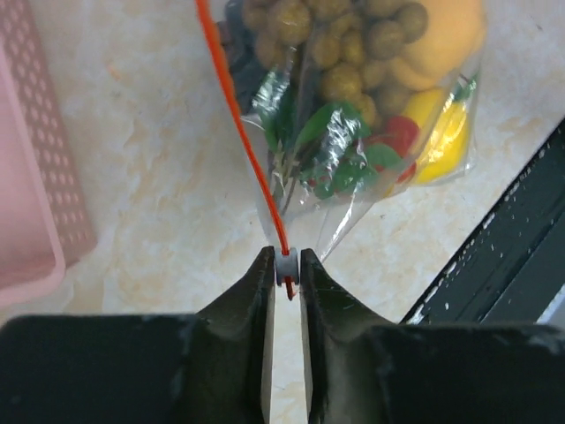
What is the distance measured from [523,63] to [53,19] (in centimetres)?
44.5

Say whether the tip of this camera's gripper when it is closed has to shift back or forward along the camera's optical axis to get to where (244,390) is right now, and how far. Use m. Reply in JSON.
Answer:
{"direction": "back", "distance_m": 0.081}

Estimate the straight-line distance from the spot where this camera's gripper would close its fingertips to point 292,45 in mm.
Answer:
112

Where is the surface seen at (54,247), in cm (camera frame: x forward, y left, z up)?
(21.1, 14.4, -2.2)

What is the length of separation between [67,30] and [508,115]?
1.386 ft

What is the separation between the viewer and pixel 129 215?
29.7cm

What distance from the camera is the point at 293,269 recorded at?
14.2 cm

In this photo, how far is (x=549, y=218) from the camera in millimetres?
364

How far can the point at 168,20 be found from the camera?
0.968 feet

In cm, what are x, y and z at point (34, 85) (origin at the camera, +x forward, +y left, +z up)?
(24.3, 18.0, 9.1)

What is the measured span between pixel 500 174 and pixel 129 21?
0.384m

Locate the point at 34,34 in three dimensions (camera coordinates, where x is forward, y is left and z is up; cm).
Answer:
(27.2, 20.1, 14.2)

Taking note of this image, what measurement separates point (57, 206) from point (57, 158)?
4.7 cm

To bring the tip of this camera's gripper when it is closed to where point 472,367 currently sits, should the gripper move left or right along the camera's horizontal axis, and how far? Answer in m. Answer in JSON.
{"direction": "right", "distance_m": 0.016}

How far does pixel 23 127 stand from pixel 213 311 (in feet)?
0.662

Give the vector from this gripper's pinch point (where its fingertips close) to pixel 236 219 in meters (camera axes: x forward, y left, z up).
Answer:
(0.163, 0.047, 0.013)

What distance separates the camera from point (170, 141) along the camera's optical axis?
11.80 inches

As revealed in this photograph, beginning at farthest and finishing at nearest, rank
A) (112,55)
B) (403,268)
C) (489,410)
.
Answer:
(403,268)
(112,55)
(489,410)

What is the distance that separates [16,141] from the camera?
27.6cm

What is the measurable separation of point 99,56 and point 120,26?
31 mm

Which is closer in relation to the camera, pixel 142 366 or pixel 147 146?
pixel 142 366

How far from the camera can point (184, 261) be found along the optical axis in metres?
0.306

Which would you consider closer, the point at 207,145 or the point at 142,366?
the point at 142,366

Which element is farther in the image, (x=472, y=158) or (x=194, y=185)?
(x=472, y=158)

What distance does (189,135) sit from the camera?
302 millimetres

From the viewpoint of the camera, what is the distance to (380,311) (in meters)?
0.341

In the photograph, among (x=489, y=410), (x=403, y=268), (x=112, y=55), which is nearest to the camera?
(x=489, y=410)
